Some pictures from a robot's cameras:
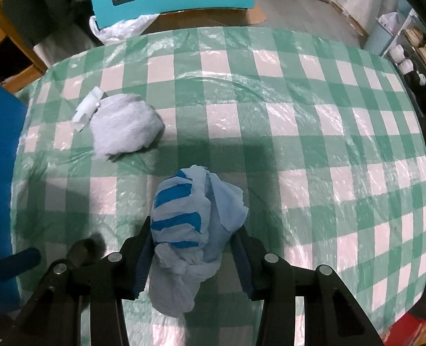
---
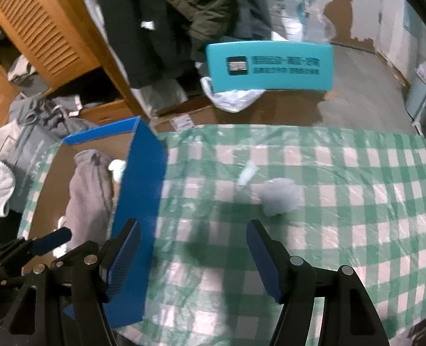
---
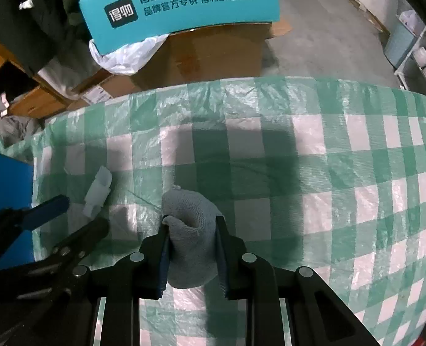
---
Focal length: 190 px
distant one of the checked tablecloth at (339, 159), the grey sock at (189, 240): the checked tablecloth
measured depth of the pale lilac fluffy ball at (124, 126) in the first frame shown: 13.1cm
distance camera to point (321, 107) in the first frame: 17.8cm
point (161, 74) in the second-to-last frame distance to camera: 54.1cm
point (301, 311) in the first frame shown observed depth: 12.8cm
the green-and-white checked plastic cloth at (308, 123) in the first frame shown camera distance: 17.6cm
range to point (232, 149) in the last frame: 16.0cm
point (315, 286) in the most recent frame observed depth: 6.0cm
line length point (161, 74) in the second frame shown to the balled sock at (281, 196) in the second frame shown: 52.3cm
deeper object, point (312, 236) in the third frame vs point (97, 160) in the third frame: point (97, 160) in the third frame
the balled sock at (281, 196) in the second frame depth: 25.1cm
